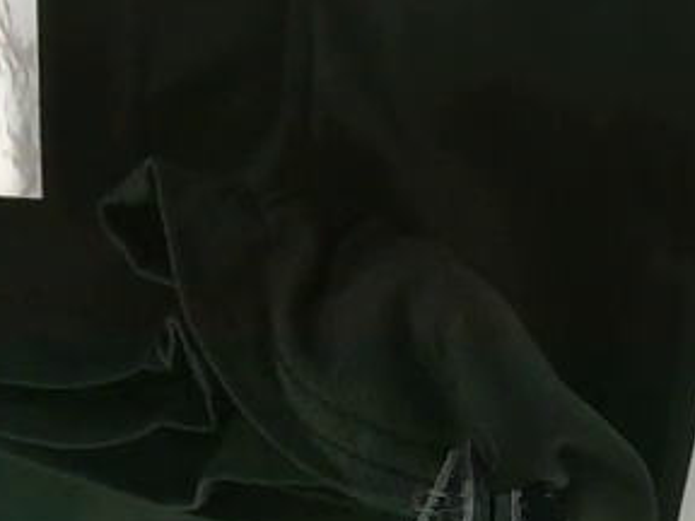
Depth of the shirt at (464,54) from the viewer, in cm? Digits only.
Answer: 21.5
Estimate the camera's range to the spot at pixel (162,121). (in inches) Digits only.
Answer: 10.4
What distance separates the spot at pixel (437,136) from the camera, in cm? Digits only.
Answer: 22.1
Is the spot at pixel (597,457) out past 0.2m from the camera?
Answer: Nope.
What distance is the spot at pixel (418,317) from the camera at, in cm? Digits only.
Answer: 16.2
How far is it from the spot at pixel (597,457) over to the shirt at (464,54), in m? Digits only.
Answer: 0.100
